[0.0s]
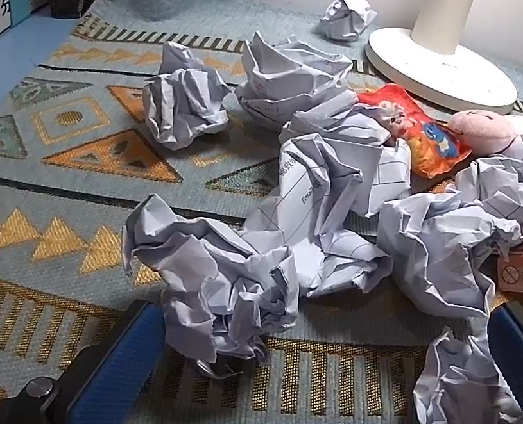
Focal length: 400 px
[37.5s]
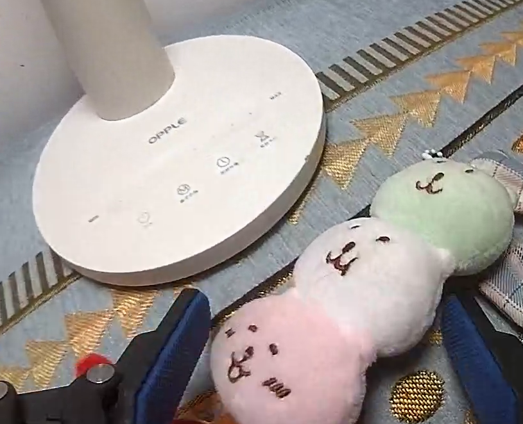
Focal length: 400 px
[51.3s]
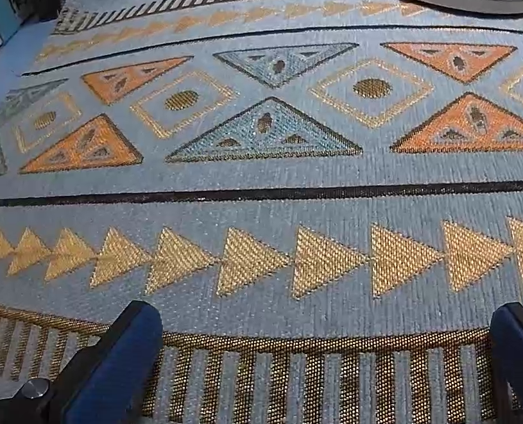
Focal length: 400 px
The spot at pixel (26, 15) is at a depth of 0.358 m.
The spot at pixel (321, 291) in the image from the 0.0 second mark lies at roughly 0.144 m from the camera.
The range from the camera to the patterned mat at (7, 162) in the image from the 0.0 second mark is 0.192 m.
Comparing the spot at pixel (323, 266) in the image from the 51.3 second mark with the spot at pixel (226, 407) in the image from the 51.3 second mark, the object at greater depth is the spot at pixel (323, 266) in the image from the 51.3 second mark.
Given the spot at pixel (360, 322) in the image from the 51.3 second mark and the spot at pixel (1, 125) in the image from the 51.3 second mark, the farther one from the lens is the spot at pixel (1, 125) in the image from the 51.3 second mark.
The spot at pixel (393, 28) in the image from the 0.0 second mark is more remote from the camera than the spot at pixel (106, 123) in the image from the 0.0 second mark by 0.134 m.
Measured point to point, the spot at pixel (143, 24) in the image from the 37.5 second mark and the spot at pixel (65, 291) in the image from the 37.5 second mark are 0.128 m apart.
